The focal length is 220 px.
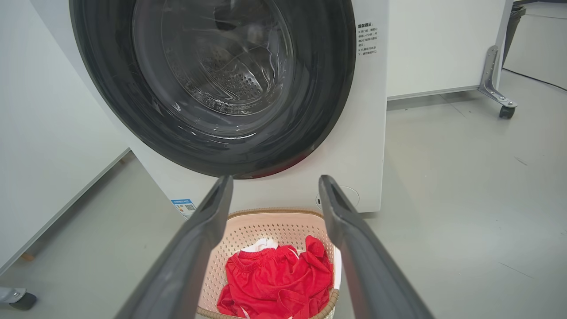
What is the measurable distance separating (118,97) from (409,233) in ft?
2.408

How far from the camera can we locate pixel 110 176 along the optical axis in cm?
113.5

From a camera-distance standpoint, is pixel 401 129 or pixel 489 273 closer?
pixel 489 273

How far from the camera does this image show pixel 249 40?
1.281 feet

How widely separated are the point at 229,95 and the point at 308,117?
189 millimetres

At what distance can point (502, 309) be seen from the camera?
0.381 m

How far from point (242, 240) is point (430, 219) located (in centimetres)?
49.6

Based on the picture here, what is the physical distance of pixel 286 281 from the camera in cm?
45.3

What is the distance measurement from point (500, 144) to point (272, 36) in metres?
0.828

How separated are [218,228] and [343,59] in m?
0.353

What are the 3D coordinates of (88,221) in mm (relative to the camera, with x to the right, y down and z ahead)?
(-837, 187, 888)

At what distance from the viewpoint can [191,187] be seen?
60.3 cm

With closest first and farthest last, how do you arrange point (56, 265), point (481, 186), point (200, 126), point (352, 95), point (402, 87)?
1. point (352, 95)
2. point (200, 126)
3. point (481, 186)
4. point (56, 265)
5. point (402, 87)

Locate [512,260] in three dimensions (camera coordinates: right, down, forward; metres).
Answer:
(0.480, 0.176, 0.437)

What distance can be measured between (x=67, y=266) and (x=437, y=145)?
4.534 ft

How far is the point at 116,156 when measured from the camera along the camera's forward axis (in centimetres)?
103.6

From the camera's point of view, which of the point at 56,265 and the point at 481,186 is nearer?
the point at 481,186

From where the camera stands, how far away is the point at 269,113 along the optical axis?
444mm

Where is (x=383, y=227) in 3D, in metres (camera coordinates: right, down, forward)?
(0.263, 0.135, 0.582)

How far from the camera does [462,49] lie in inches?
33.28

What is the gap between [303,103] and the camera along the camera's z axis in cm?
40.3

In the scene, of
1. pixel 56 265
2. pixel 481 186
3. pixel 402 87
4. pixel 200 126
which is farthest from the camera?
pixel 402 87

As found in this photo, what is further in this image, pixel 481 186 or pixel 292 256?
pixel 481 186
